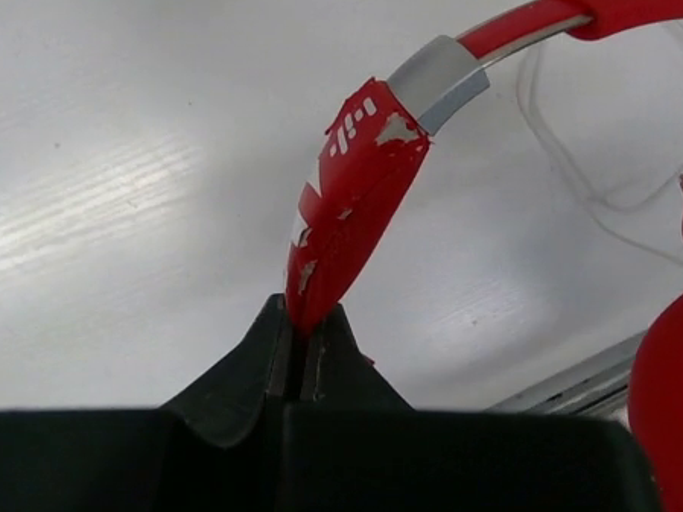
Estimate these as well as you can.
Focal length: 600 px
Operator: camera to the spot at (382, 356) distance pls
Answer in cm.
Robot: 39.0
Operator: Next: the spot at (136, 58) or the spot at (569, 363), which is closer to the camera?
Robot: spot at (136, 58)
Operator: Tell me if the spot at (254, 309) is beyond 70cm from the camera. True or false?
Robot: false
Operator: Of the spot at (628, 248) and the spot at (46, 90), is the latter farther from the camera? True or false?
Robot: false
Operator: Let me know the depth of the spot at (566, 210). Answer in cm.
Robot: 41.0
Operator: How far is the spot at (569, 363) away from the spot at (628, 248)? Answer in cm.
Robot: 9.2
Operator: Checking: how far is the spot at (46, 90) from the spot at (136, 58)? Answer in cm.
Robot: 5.3
